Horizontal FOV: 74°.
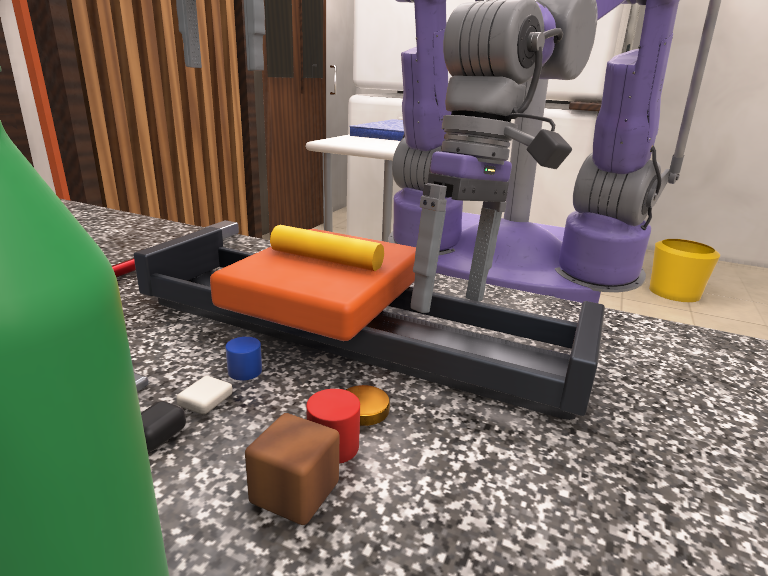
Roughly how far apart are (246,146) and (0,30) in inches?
36.93

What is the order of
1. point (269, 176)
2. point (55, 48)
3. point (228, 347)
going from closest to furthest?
point (228, 347) → point (55, 48) → point (269, 176)

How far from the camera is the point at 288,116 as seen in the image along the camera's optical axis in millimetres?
3421

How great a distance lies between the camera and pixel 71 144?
1.489m

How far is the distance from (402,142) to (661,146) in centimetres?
333.2

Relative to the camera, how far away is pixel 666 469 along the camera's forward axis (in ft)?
1.202

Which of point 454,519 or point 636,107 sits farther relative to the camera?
point 636,107

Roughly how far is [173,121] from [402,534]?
6.042ft

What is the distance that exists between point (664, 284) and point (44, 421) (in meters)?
3.343

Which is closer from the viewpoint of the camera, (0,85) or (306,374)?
(306,374)

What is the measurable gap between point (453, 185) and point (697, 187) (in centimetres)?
386.7

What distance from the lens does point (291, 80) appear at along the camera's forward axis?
3.372 metres

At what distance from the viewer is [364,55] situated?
3.090 metres

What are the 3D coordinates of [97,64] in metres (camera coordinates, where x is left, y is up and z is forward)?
(0.875, 0.682, 1.550)

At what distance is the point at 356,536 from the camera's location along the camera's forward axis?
0.991ft

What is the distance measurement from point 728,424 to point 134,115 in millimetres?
1796

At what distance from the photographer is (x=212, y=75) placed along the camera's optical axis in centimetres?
195.9

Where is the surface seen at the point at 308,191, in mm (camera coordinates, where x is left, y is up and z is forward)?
(570, 729, 3835)

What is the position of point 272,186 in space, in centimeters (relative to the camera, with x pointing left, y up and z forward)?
(75.4, 68.7, 343.5)

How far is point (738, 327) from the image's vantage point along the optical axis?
2690 mm

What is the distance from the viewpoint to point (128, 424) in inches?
6.89

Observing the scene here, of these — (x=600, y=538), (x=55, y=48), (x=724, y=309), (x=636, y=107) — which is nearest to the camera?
(x=600, y=538)

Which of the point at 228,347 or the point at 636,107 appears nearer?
the point at 228,347
